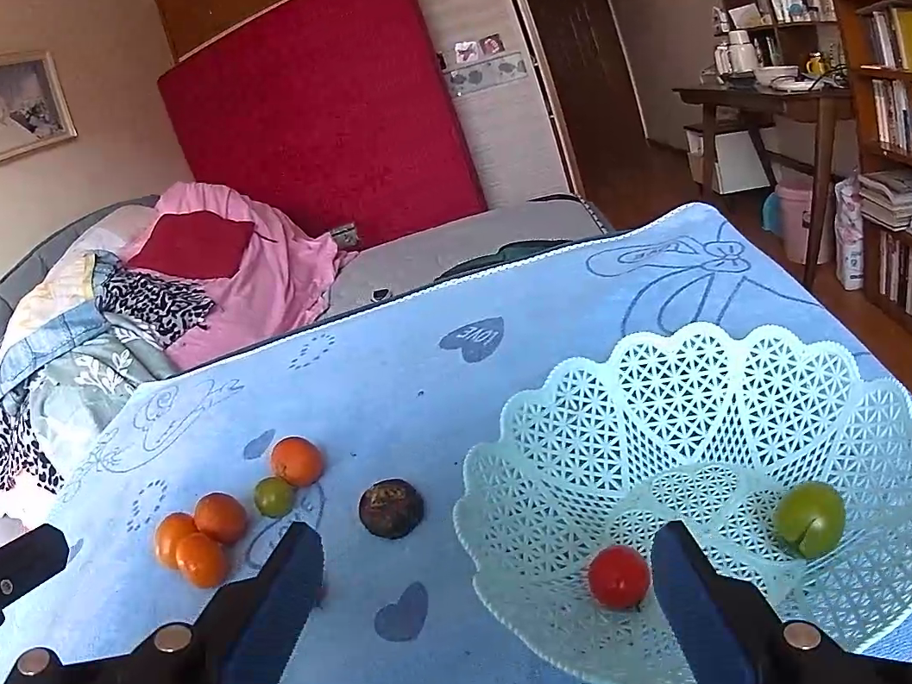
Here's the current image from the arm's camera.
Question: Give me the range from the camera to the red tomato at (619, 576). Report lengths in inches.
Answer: 8.3 in

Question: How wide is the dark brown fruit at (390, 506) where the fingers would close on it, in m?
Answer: 0.038 m

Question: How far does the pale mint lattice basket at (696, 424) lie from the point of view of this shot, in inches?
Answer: 11.2 in

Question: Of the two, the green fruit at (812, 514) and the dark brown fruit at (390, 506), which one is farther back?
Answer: The dark brown fruit

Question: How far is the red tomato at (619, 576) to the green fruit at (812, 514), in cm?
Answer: 9.0 cm

